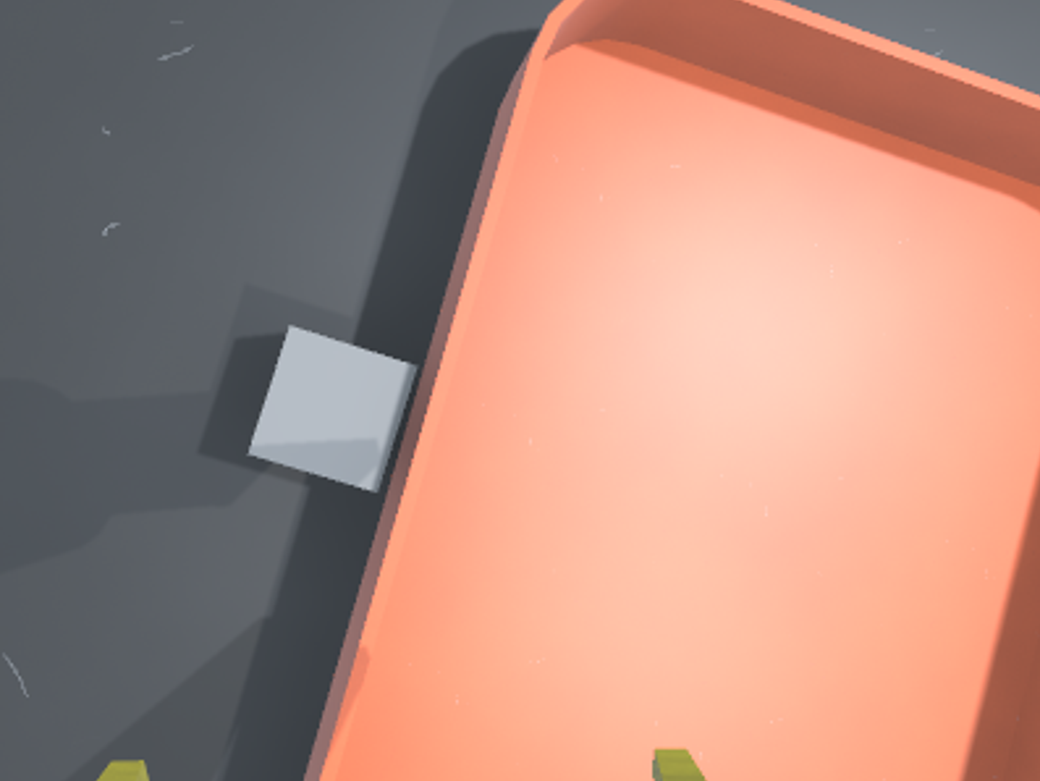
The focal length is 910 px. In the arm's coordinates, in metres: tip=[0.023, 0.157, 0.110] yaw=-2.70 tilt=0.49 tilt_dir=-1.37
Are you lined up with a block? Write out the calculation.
Block: pixel (334, 410)
Going straight down, the gripper lands at: (381, 617)
Gap right in the image ≈ -0.010 m
Gap up in the image ≈ 0.048 m
Image right, in the arm's axes = (cos(yaw), sin(yaw)) = (cos(-2.70), sin(-2.70)) = (-0.904, -0.427)
Image up, in the arm's axes = (-sin(yaw), cos(yaw)) = (0.427, -0.904)
Move = gap right × image right + gap up × image up = -0.010 × (-0.904, -0.427) + 0.048 × (0.427, -0.904) = (0.030, -0.039) m
Target = tip + move = (0.023, 0.157) + (0.030, -0.039) = (0.053, 0.118) m
Distance to move = √(0.030² + (-0.039)²) = 0.049 m
Lined up (within 0.02 m)? 0.049 ≥ 0.02, so no
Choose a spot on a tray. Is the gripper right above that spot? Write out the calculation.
Tray: pixel (774, 546)
Going straight down, the gripper lands at: (381, 617)
Gap right in the image ≈ 0.118 m
Gap up in the image ≈ 0.003 m
Image right, in the arm's axes = (cos(yaw), sin(yaw)) = (cos(-2.70), sin(-2.70)) = (-0.904, -0.427)
Image up, in the arm's axes = (-sin(yaw), cos(yaw)) = (0.427, -0.904)
Move = gap right × image right + gap up × image up = 0.118 × (-0.904, -0.427) + 0.003 × (0.427, -0.904) = (-0.105, -0.053) m
Target = tip + move = (0.023, 0.157) + (-0.105, -0.053) = (-0.082, 0.104) m
Distance to move = √((-0.105)² + (-0.053)²) = 0.118 m
Lined up (within 0.02 m)? 0.118 ≥ 0.02, so no
